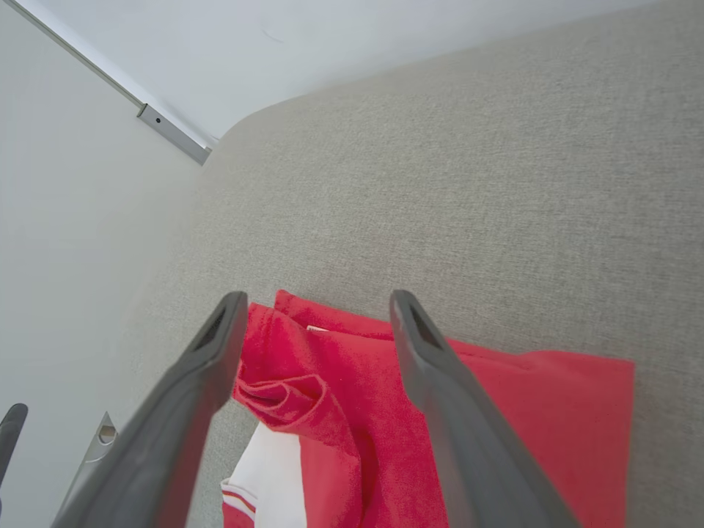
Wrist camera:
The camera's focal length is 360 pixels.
Q1. Which has the lower depth value, the spot at pixel (204, 299) or the spot at pixel (585, 149)?
A1. the spot at pixel (585, 149)

Q2. what is distance of the spot at pixel (299, 294) to the camera
(in mm)
A2. 276 mm

Q3. Would you say the spot at pixel (103, 263) sits under 1800 mm away from the camera? (Y/N)
A3. Y

Q4. depth of the spot at pixel (1, 37)
(in mm)
A4. 648 mm

Q5. From where this photo was taken, how far away is the spot at pixel (161, 199) in mm?
A5. 920 mm

Q6. camera to the spot at pixel (646, 282) distance pls
(in mm)
A6. 161 mm

